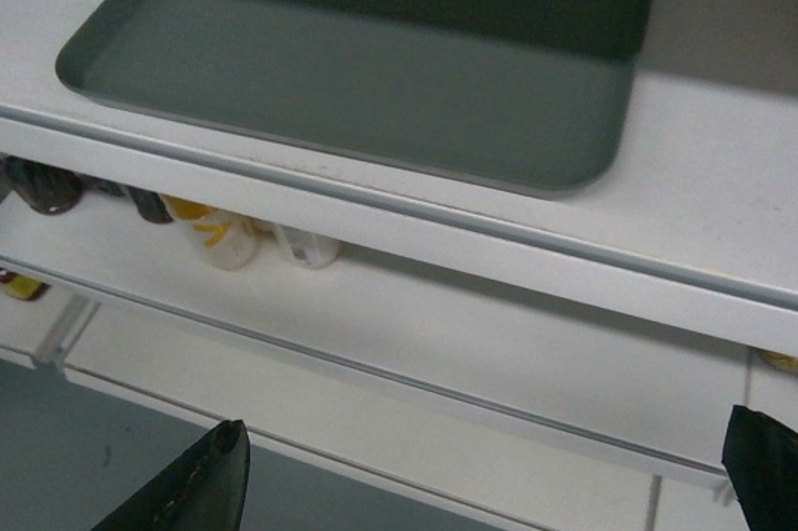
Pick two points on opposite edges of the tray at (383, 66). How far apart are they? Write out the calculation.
Actual size ≈ 36.3 cm
Edges: (57, 66), (634, 66)
Size in pixels = 634 − 57 = 577 px
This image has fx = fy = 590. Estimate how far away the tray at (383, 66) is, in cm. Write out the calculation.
Distance from the camera = focal length × actual size / size in pixels = 590 × 36.3 / 577 = 37.1 cm
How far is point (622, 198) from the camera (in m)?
0.314
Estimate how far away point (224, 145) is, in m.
0.350
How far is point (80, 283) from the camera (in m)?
0.658
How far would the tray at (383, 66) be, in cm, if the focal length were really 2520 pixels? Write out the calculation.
Distance from the camera = focal length × actual size / size in pixels = 2520 × 36.3 / 577 = 158.5 cm
